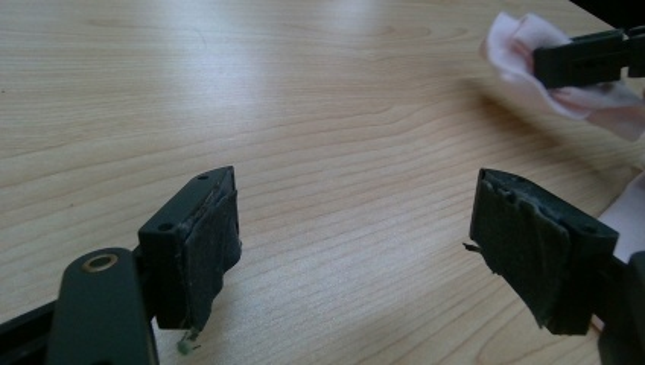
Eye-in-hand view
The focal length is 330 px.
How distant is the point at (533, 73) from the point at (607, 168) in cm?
About 9.1 centimeters
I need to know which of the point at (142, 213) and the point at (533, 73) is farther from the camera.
The point at (533, 73)
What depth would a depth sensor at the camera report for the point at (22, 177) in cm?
About 11.5 centimeters
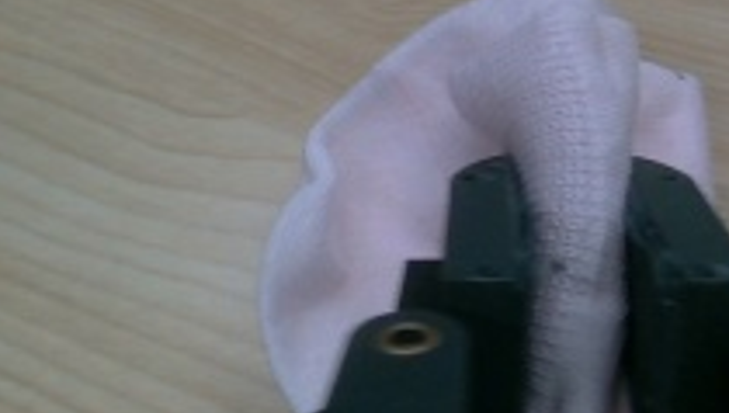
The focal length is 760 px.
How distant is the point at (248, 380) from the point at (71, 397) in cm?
About 3.4 centimeters
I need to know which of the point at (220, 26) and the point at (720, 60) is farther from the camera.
The point at (220, 26)
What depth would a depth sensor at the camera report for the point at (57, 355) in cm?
About 15.8 centimeters
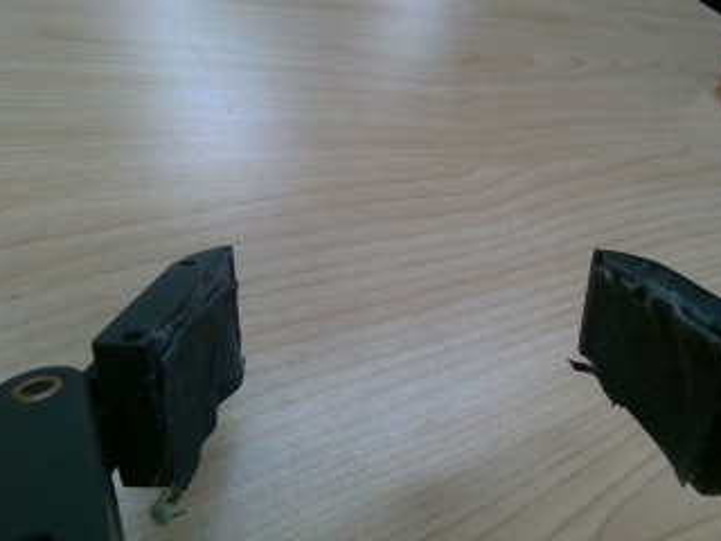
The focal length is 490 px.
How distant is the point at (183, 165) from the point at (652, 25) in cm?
About 45.3 centimeters
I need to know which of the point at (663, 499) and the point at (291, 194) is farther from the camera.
The point at (291, 194)
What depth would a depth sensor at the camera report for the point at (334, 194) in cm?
About 17.0 centimeters
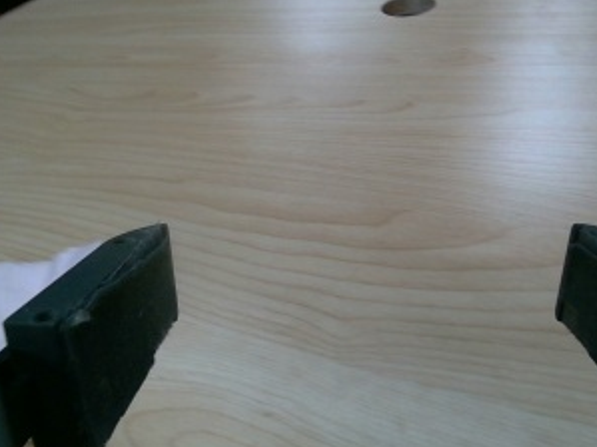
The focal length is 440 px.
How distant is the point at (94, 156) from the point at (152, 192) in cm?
About 7.3 centimeters
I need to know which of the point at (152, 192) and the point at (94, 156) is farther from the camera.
The point at (94, 156)
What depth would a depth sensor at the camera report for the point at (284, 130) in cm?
About 28.4 centimeters
